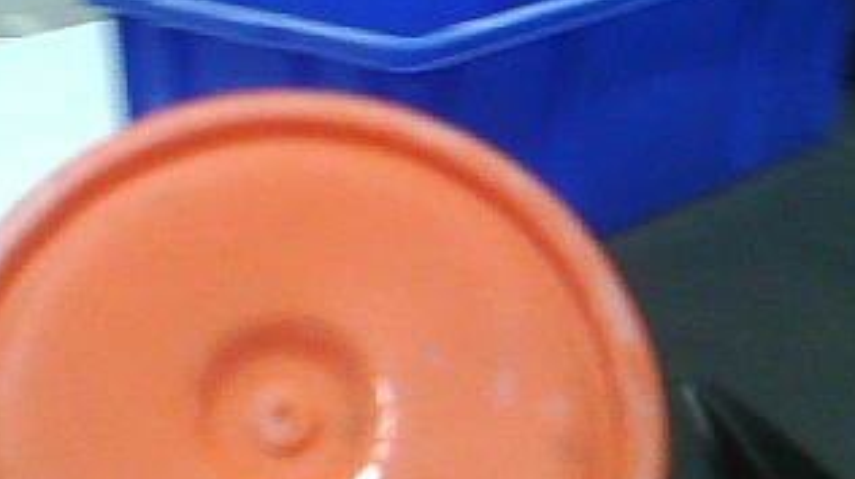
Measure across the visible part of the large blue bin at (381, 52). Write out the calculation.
Physical size ≈ 54.0 cm
Edge pixels: (120, 37), (841, 80)
Size in pixels = sqrt((841 - 120)^2 + (80 - 37)^2) = 722 px
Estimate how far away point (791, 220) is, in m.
0.884
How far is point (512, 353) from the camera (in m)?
0.101
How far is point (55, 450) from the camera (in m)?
0.096
